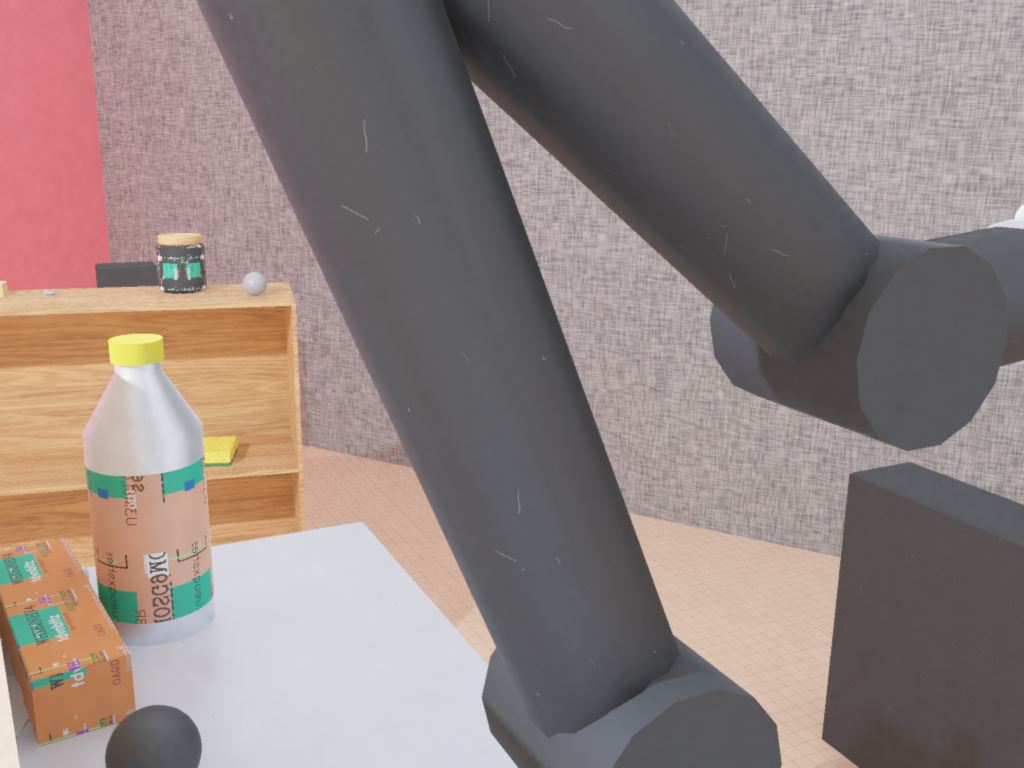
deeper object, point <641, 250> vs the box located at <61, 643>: point <641, 250>
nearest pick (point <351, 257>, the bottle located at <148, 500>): point <351, 257>
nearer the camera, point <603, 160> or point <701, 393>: point <603, 160>
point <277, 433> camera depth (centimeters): 198
